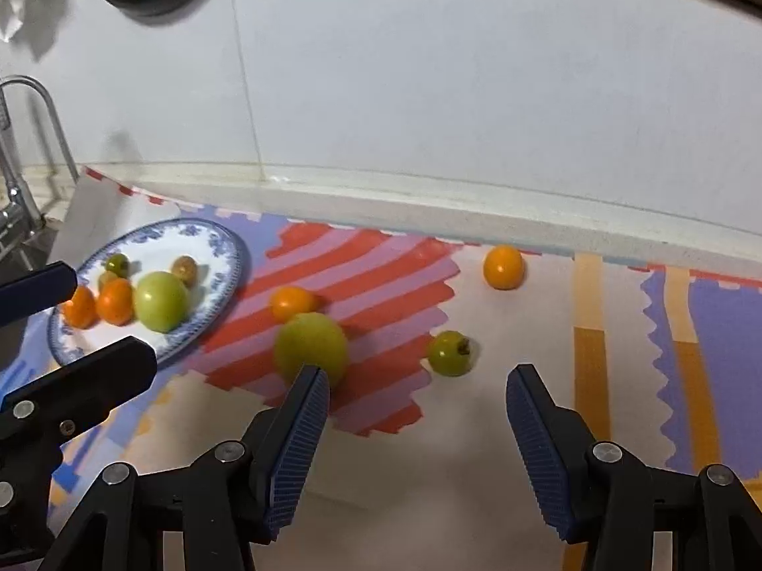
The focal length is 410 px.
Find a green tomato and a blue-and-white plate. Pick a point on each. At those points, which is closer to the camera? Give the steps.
Green tomato: pixel (450, 350), depth ≈ 25.3 cm
Blue-and-white plate: pixel (152, 248), depth ≈ 37.4 cm
Comparison: 25.3 < 37.4
Answer: green tomato
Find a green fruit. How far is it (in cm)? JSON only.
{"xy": [310, 338], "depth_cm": 23.6}
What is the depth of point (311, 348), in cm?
23.3
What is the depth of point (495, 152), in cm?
31.9
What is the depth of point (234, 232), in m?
0.39
